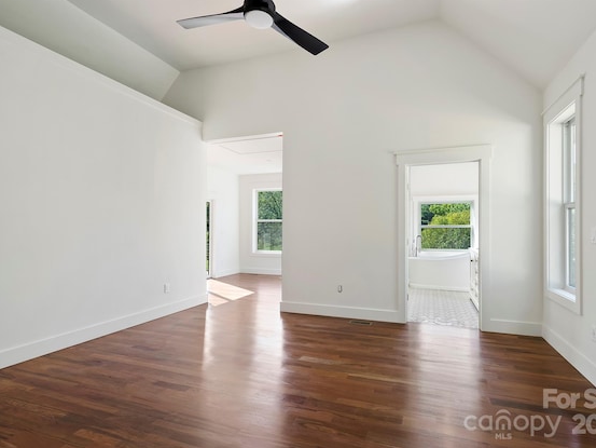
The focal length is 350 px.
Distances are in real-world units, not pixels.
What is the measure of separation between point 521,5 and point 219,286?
20.6 feet

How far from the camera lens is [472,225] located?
7.20m

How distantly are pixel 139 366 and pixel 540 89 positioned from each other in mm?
4799

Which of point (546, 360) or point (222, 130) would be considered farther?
point (222, 130)

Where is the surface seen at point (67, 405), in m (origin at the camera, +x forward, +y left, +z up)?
(2.32, 1.50, -1.18)

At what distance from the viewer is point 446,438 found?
1.88m

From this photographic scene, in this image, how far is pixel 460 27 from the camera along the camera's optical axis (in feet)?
12.7

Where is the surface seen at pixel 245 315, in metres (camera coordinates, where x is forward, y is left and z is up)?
(4.64, 0.69, -1.21)

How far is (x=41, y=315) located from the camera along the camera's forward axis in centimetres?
326

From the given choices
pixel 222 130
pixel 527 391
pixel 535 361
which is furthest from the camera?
pixel 222 130

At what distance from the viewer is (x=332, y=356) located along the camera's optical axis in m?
3.12

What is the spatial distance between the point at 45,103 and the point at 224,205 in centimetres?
557

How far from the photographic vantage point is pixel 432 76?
4.11 meters

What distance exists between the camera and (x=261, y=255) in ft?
30.1

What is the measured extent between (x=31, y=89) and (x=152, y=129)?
1.42 m

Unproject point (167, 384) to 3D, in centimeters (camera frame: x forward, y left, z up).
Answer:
(260, 96, -118)

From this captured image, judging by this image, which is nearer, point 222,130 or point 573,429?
point 573,429

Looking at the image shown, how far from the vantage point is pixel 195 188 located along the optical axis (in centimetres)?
527

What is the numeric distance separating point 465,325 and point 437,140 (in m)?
2.22

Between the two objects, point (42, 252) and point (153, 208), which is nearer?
point (42, 252)

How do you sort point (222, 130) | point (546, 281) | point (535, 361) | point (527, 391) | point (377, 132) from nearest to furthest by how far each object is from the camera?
point (527, 391), point (535, 361), point (546, 281), point (377, 132), point (222, 130)

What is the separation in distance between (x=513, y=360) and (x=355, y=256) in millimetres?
2012

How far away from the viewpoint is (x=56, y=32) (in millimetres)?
3778
